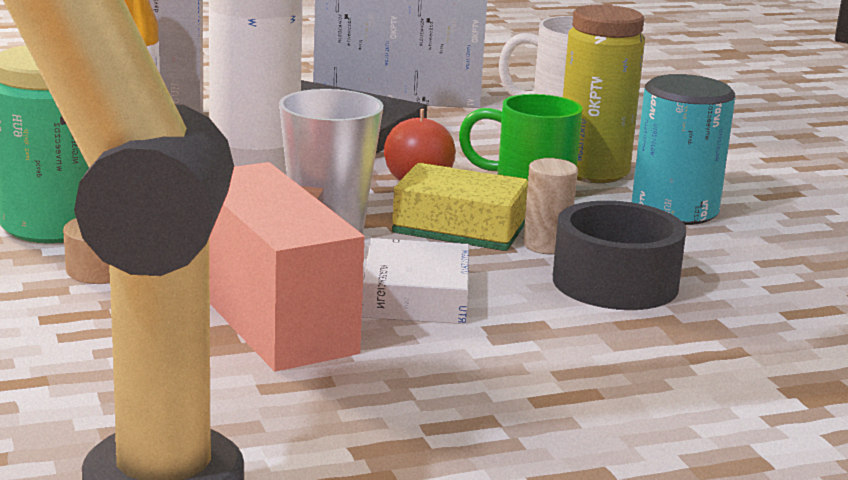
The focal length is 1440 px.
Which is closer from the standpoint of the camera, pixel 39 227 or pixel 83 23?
pixel 83 23

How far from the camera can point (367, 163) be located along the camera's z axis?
3.594ft

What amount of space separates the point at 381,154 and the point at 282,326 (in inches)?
16.97

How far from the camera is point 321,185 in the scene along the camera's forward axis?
1.087m

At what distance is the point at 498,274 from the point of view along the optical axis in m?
1.077

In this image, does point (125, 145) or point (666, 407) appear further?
point (666, 407)

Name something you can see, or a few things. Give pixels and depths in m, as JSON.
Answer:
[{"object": "cylinder", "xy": [547, 201], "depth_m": 1.100}, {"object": "can", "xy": [683, 146], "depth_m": 1.160}]

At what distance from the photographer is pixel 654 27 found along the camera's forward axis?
5.954ft

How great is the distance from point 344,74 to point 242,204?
0.513 m

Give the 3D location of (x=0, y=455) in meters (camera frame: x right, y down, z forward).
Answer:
(-0.238, 0.121, 0.809)

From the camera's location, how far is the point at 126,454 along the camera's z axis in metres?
0.727

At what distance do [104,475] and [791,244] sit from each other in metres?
0.640

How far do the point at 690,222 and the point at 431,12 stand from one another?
380 mm

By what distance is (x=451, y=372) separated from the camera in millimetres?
929

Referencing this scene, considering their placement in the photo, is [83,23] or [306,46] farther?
[306,46]

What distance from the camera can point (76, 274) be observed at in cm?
102.6

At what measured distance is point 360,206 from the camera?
1110 millimetres

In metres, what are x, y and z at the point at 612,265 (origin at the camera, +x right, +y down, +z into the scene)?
(0.133, 0.018, 1.018)
